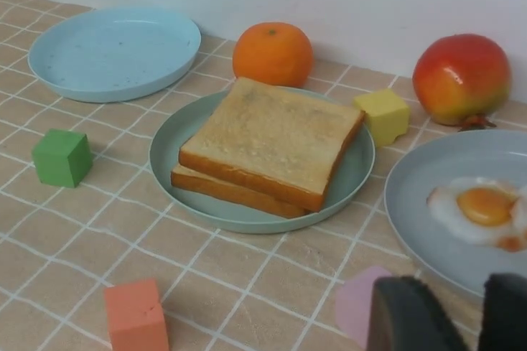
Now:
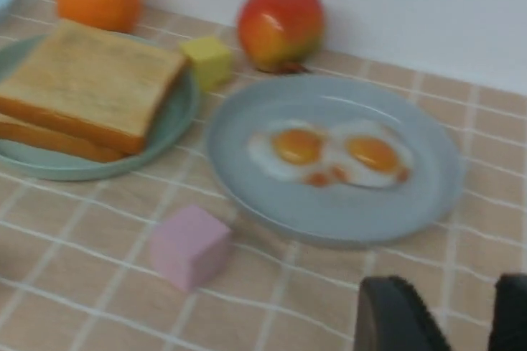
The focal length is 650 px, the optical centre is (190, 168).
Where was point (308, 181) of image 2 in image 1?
[499, 244]
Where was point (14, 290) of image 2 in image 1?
[208, 337]
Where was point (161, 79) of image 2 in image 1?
[339, 135]
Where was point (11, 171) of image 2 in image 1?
[199, 222]
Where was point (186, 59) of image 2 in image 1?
[362, 114]
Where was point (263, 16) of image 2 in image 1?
[444, 70]
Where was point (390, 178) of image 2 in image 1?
out of view
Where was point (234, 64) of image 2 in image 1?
[411, 117]
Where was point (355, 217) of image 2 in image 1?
out of view
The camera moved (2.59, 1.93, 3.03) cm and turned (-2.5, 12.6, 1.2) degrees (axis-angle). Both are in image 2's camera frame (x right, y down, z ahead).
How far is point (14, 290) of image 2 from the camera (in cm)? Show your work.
Match in image 1: (208, 337)
Lens distortion: small
Corrected for the turn = (208, 337) rotated by (2.5, -12.6, -1.2) degrees = (67, 311)
Shift in x = 67 - 14 = 53 px
Pixels from centre = 67 - 190 = -123 px
Depth = (focal length * move right - pixels from centre * move ahead) / shift = (650 * 2.59 - (-123) * 3.03) / 53 = (1683.5 - (-372.69)) / 53 = 2056.19 / 53 = 38.8 cm
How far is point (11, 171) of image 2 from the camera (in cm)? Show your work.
Match in image 1: (199, 222)
Lens distortion: small
Corrected for the turn = (199, 222) rotated by (2.5, -12.6, -1.2) degrees = (55, 196)
Shift in x = 55 - 11 = 44 px
Pixels from centre = 55 - 190 = -135 px
Depth = (focal length * move right - pixels from centre * move ahead) / shift = (650 * 2.59 - (-135) * 3.03) / 44 = (1683.5 - (-409.05)) / 44 = 2092.55 / 44 = 47.6 cm
